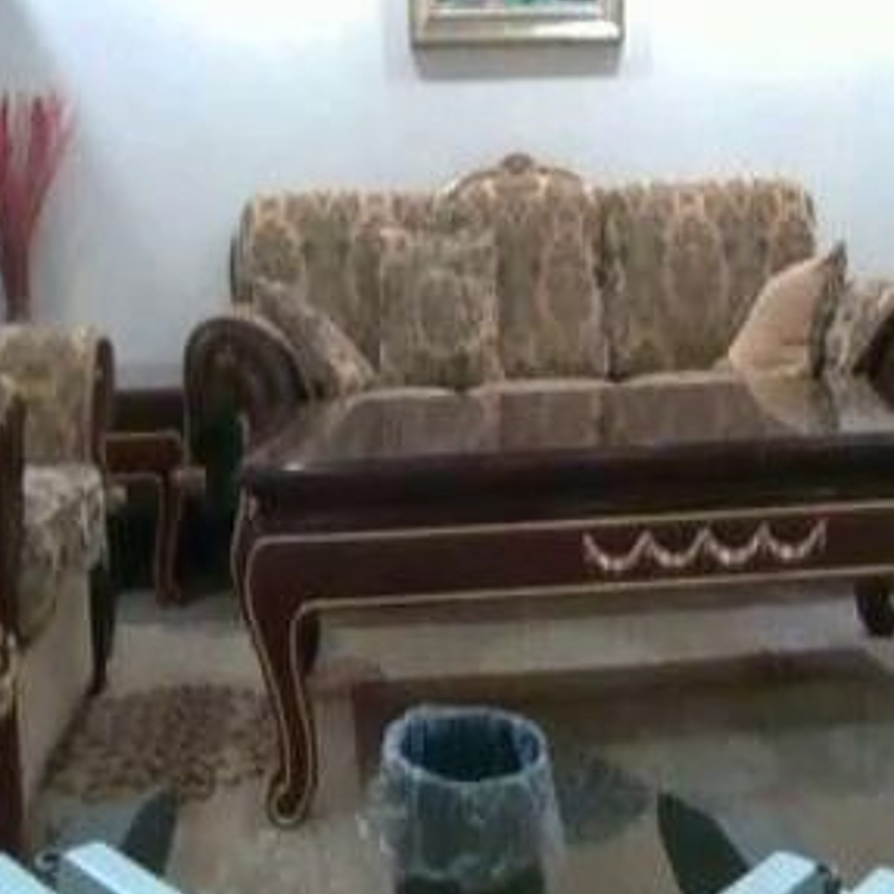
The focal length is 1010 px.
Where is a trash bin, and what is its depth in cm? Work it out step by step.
Location: (468, 802)
Edges: (378, 819), (559, 819)
Apparent span = 559 - 378 = 181 px
Physical span ≈ 23.3 cm
Distance = focal length * physical span / apparent span = 1010 * 23.3 / 181 = 130.0 cm
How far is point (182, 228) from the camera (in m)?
3.630
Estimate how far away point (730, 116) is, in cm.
367.8
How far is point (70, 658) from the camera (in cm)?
210.2
